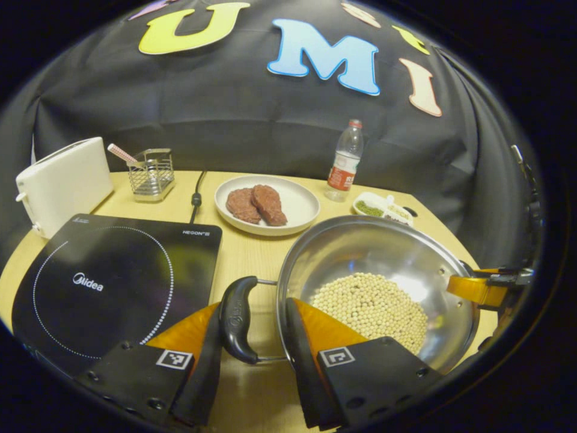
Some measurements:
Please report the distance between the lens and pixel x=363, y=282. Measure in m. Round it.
approx. 0.24 metres
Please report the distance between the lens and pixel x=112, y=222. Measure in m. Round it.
approx. 0.19 metres
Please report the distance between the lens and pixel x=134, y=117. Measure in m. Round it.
approx. 0.34 metres
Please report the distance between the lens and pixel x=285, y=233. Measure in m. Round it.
approx. 0.32 metres
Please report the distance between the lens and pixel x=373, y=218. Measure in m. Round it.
approx. 0.26 metres
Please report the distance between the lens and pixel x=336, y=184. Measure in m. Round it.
approx. 0.47 metres
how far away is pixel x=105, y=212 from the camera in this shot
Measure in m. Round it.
approx. 0.28 metres
